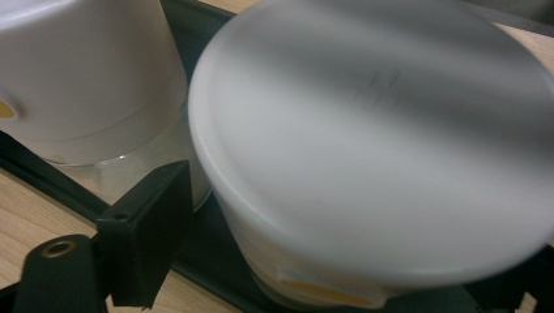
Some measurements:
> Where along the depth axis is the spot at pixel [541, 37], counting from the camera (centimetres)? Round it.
about 26 centimeters
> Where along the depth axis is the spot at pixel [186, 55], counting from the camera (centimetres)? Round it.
about 23 centimeters
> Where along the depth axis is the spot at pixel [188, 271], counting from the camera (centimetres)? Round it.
about 15 centimeters
